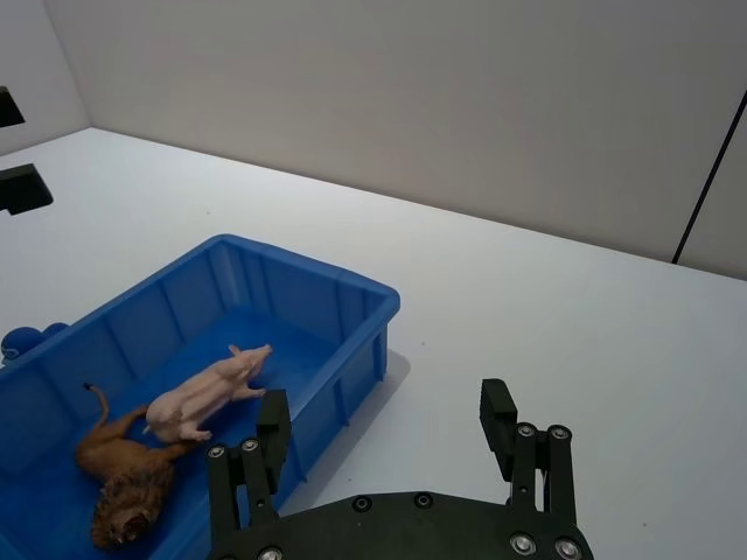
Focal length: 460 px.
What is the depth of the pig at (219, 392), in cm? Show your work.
Real span ≈ 8.2 cm
Edges: (156, 436), (264, 362)
Apparent span = √((264 - 156)² + (436 - 362)²) = 131 px
Depth = focal length × real span / apparent span = 460 × 8.2 / 131 = 28.8 cm
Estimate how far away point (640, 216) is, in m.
0.45
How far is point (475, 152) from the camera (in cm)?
50.1
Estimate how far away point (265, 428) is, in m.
0.16
